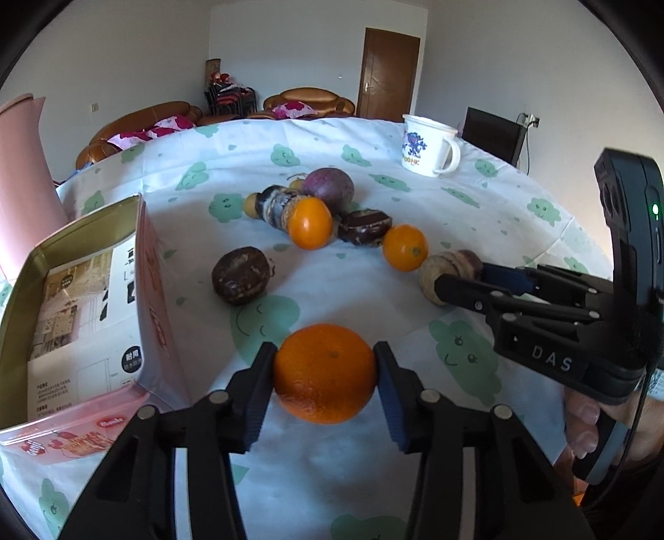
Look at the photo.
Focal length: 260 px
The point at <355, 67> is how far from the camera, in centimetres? 287.7
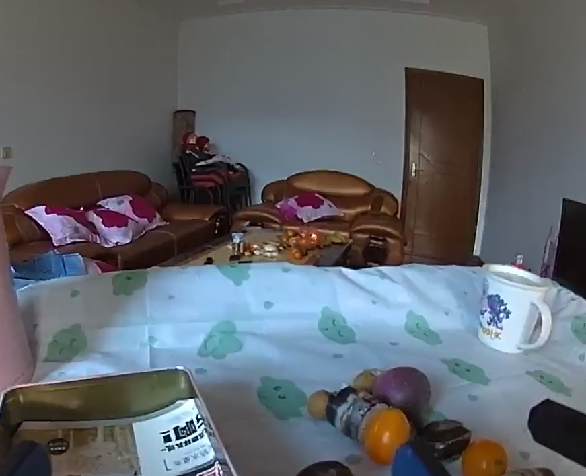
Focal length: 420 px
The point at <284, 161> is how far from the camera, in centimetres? 452.7
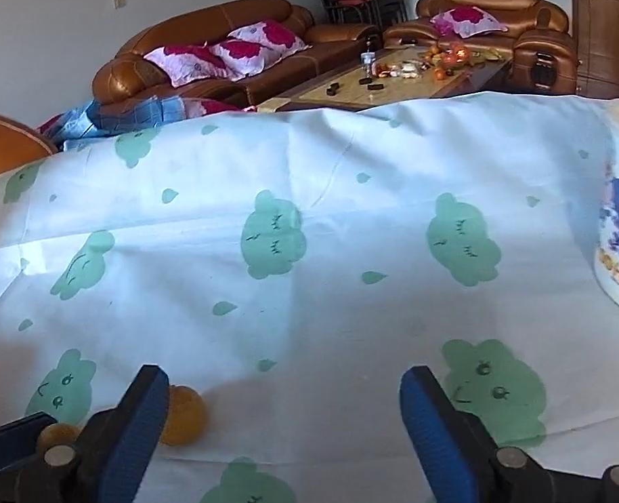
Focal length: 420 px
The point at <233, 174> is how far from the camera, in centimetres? 28.6
